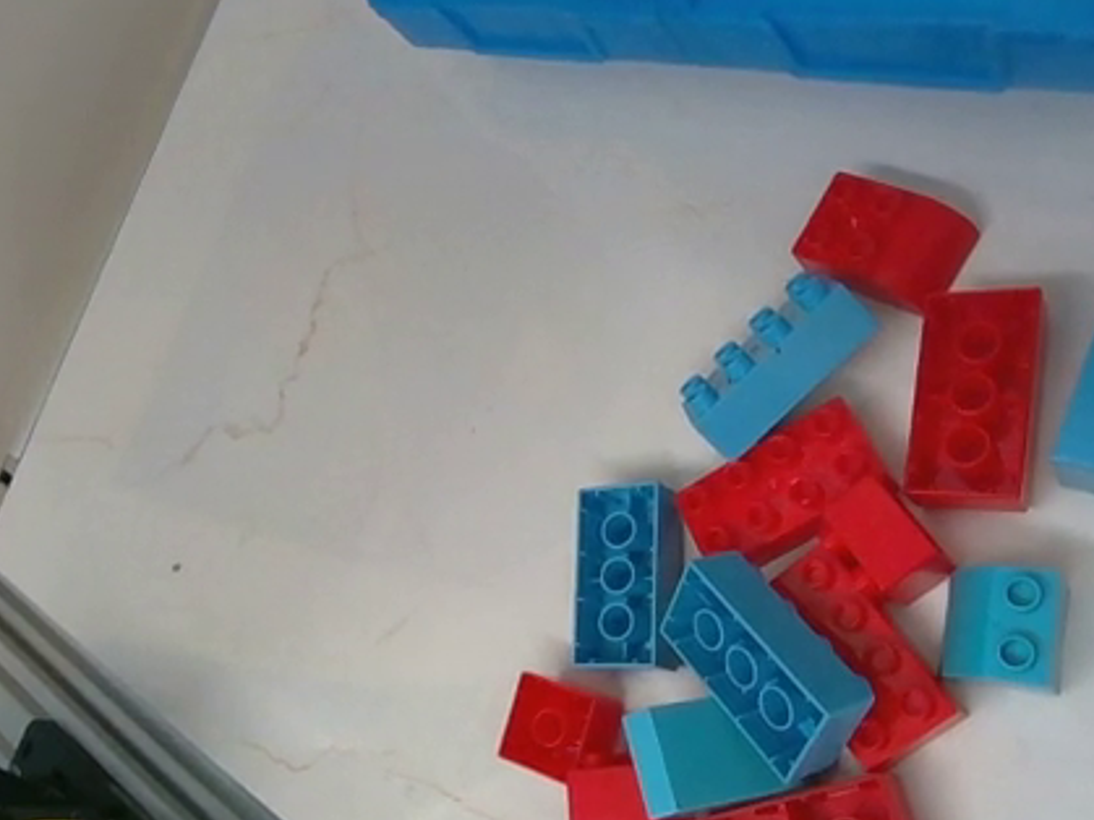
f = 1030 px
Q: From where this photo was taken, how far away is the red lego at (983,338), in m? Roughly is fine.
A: 0.30
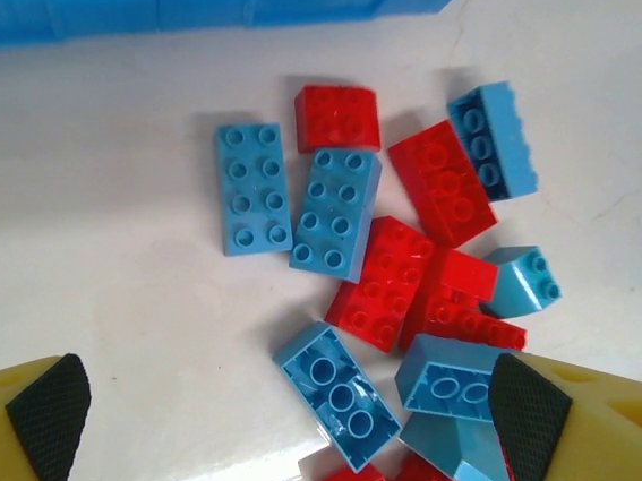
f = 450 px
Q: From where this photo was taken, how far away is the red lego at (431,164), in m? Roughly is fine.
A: 0.24
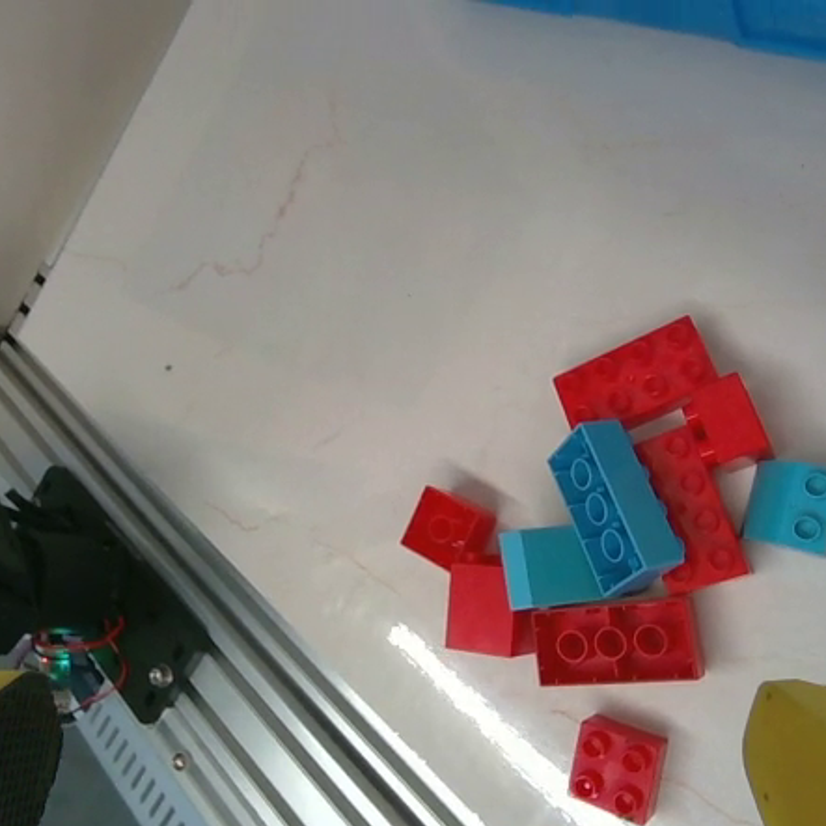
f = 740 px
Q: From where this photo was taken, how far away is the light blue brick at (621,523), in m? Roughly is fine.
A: 0.29
